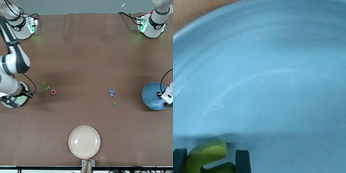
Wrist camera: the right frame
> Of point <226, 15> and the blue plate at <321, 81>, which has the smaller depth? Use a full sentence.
Checking point <226, 15> against the blue plate at <321, 81>, the one with less depth is point <226, 15>.
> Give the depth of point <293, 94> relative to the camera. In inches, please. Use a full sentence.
Judging by eye, point <293, 94> is 6.4 in from the camera.
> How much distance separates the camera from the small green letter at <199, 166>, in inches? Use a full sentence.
The small green letter at <199, 166> sits 6.0 in from the camera.
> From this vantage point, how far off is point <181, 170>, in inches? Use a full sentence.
The range from the camera to point <181, 170> is 5.6 in.
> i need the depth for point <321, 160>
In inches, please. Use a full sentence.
The distance between the lens and point <321, 160> is 6.8 in.
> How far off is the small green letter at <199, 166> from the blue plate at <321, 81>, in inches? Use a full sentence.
The distance separating the blue plate at <321, 81> and the small green letter at <199, 166> is roughly 3.2 in.
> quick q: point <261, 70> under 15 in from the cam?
yes
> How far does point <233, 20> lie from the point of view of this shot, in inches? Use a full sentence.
The depth of point <233, 20> is 5.4 in.
